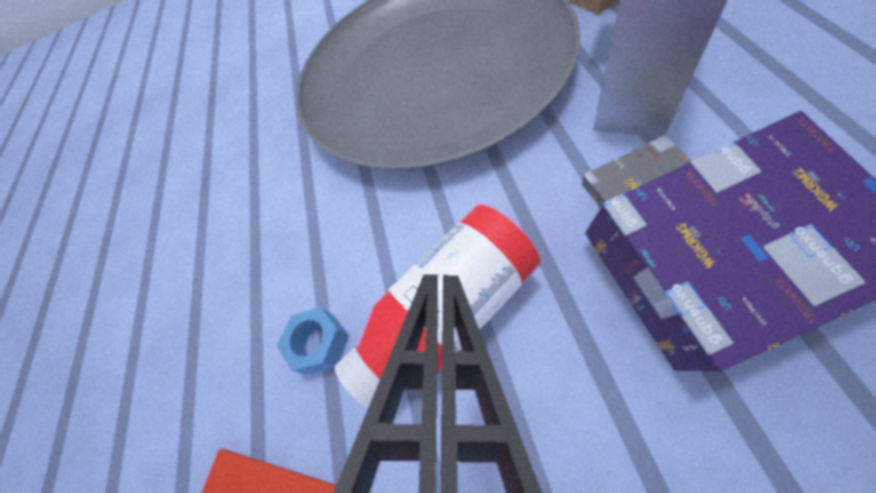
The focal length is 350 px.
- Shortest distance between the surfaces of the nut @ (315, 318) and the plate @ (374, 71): 98 mm
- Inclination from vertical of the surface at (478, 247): 83 degrees
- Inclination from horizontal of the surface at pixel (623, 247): 89 degrees
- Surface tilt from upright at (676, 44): 0 degrees
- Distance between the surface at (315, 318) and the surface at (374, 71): 223 mm
